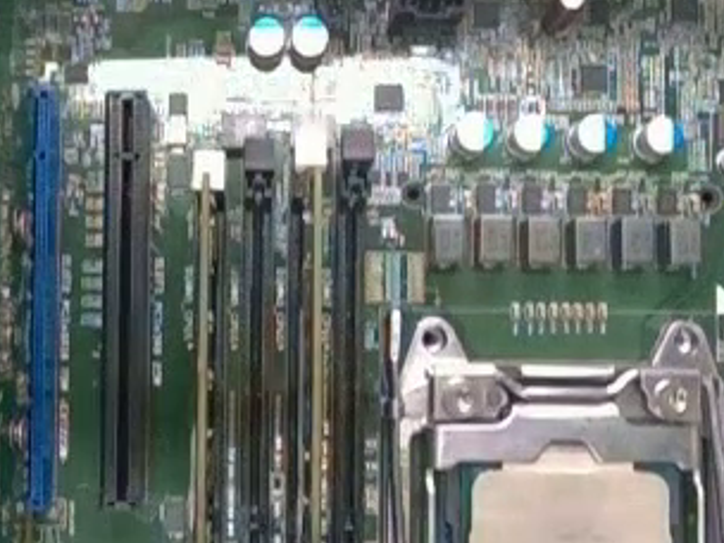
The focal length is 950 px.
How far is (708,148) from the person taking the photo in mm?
222

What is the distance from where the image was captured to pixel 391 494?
0.680ft

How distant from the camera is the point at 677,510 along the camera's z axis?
210 mm

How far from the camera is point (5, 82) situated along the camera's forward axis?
171 millimetres

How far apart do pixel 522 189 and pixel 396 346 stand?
0.04 metres

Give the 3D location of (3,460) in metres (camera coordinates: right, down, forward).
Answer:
(-0.068, 0.036, 0.172)

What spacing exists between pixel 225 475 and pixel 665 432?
0.10 meters

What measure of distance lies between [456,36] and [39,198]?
0.326 feet

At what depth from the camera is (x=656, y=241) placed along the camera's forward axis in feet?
0.71

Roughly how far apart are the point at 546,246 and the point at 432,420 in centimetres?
4.5

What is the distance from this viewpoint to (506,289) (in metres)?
0.21

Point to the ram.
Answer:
[210,422]

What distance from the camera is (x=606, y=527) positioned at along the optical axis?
0.21m

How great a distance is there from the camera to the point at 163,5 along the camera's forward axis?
0.21 m

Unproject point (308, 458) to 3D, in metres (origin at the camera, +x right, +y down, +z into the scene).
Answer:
(-0.012, 0.041, 0.206)
